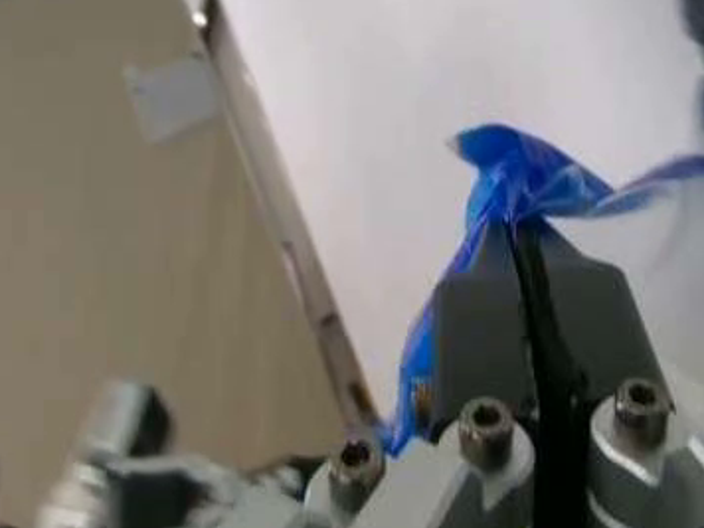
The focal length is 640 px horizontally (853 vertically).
The scene depth at the point at (x=645, y=123) is 49.2 cm.
The point at (x=180, y=44) appears at a camera distance of 255.7 cm.
The depth of the point at (x=145, y=48) is 250.7 cm.
The point at (x=657, y=58) appears at a camera distance of 46.8 cm.
